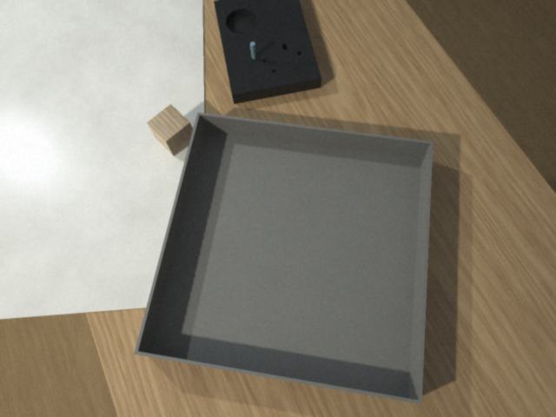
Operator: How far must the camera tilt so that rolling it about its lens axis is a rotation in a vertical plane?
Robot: approximately 69°
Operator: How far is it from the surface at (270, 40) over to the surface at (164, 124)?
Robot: approximately 7.0 inches
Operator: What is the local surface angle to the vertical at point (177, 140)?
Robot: approximately 0°
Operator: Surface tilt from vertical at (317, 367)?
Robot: approximately 90°
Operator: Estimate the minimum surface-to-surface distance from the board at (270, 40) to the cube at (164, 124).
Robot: approximately 2.5 inches
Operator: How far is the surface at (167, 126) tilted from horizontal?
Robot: approximately 0°
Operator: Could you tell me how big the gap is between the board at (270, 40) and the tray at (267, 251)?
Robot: approximately 1.6 inches
